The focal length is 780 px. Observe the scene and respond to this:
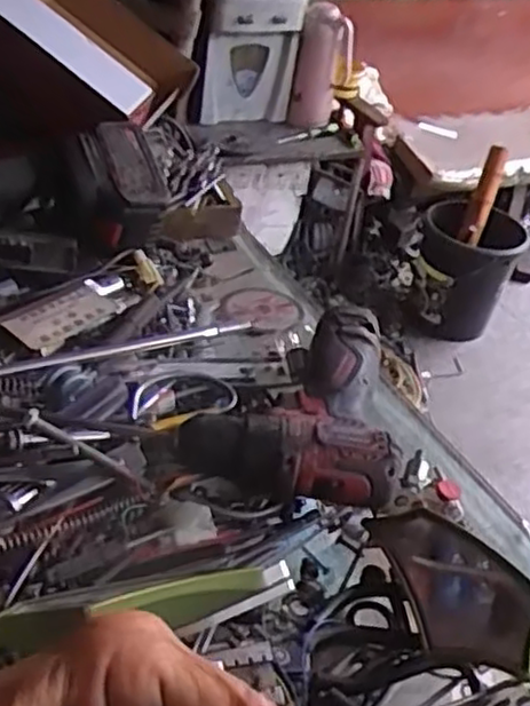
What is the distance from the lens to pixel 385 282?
8.964ft

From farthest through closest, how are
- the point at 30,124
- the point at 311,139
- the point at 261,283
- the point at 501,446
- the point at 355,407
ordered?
the point at 311,139 → the point at 501,446 → the point at 30,124 → the point at 261,283 → the point at 355,407

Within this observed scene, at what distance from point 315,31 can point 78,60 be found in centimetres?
193.2

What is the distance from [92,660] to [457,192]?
271.7cm

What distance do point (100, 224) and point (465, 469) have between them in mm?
390

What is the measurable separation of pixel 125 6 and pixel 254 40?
5.352 ft

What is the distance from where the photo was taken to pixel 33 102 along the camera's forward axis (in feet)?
2.782

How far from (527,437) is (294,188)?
40.71 inches

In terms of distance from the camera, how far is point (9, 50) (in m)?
0.832

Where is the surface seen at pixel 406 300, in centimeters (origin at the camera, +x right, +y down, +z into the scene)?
(47.7, -17.8, 270.2)

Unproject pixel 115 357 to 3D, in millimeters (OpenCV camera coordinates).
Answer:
(-117, 4, 602)

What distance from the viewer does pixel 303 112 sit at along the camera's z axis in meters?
2.633

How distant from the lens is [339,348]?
0.612 meters

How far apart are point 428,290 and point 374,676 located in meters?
2.175

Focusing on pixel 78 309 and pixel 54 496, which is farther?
pixel 78 309

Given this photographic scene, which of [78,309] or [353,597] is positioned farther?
[78,309]

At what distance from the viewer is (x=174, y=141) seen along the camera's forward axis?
1.134 metres

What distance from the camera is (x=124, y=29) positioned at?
99.0 centimetres

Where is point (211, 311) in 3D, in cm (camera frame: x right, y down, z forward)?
(-5.1, -3.9, 73.8)

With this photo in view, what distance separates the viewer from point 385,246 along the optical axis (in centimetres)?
290.8

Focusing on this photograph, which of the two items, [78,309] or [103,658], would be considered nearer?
[103,658]

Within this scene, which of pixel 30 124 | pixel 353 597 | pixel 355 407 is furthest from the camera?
pixel 30 124

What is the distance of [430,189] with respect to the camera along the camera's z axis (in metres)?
2.738
